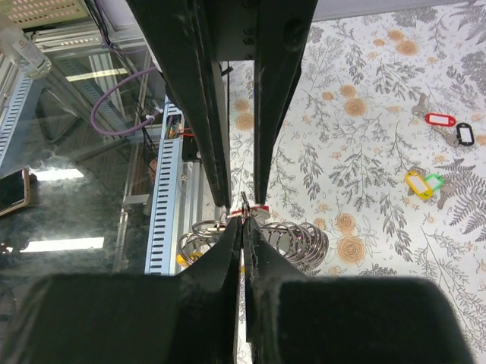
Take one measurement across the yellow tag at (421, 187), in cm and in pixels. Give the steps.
True span ≈ 5.0 cm
Edge pixels: (408, 172), (430, 197)
Span in pixels = sqrt((430 - 408)^2 + (197 - 172)^2) = 33 px
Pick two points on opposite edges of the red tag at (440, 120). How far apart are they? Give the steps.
True span ≈ 4.8 cm
Edge pixels: (425, 118), (455, 122)
Span in pixels = sqrt((455 - 425)^2 + (122 - 118)^2) = 30 px
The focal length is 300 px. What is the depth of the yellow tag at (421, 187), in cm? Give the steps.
Distance = focal length * true span / span in pixels = 300 * 5.0 / 33 = 45.5 cm
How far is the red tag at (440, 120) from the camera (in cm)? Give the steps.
Distance = focal length * true span / span in pixels = 300 * 4.8 / 30 = 48.0 cm
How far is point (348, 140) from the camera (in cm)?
51.2
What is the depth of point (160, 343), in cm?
3.0
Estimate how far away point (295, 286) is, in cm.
3.3
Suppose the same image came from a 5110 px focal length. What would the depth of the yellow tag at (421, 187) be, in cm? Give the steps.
Distance = focal length * true span / span in pixels = 5110 * 5.0 / 33 = 774.2 cm
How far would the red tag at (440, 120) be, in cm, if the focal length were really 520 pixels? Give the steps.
Distance = focal length * true span / span in pixels = 520 * 4.8 / 30 = 83.2 cm
